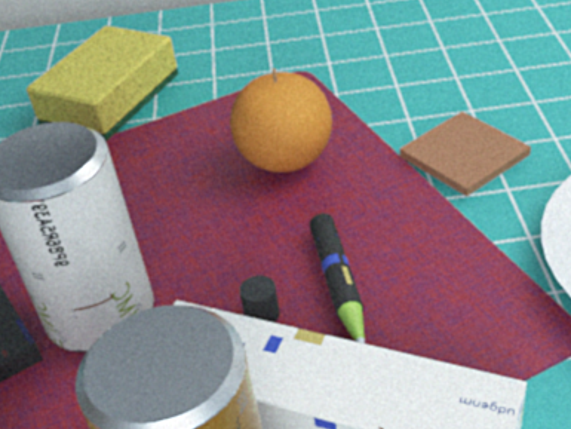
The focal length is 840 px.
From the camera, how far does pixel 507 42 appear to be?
71.8 centimetres

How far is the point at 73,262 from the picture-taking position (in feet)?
1.469

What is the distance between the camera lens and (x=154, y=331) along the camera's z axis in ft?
1.108

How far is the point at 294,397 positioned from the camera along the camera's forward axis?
41.1 centimetres

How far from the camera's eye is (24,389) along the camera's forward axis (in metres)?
0.482

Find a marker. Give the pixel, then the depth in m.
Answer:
(338, 275), 0.500 m

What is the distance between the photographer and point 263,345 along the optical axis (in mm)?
438

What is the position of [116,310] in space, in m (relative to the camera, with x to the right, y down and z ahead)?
(-0.095, 0.055, 0.480)

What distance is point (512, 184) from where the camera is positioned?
0.574 m

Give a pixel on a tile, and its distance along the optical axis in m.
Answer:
(464, 153), 0.591 m

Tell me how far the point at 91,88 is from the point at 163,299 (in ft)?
0.697

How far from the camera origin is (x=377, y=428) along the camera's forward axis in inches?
15.41

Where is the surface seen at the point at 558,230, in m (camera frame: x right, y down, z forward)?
(0.167, 0.010, 0.507)

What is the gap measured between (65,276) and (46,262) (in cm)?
1.4
